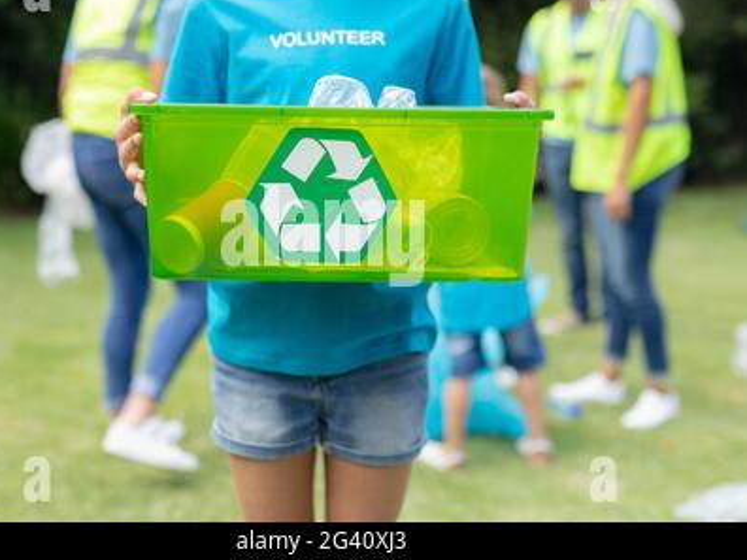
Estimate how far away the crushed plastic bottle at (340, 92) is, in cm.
171.5
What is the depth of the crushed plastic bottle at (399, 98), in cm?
174.0
